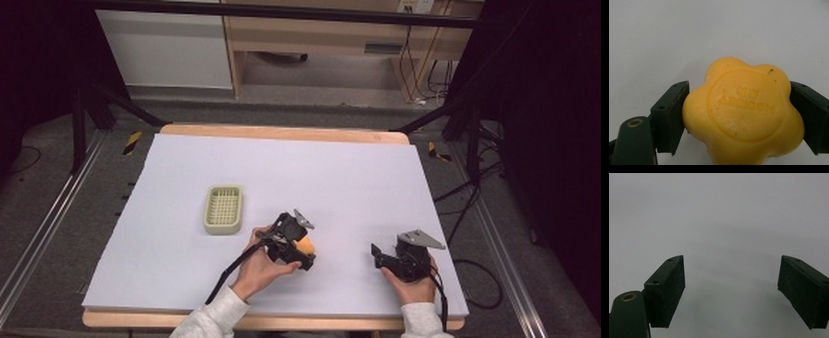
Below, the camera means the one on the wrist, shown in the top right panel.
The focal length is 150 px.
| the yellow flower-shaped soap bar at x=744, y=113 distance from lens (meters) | 0.065 |
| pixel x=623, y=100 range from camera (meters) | 0.128 |
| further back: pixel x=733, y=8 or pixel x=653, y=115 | pixel x=733, y=8 |
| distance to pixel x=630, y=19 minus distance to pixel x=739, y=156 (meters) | 0.086 |
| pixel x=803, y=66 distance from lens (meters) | 0.134 |
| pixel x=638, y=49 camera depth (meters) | 0.139 |
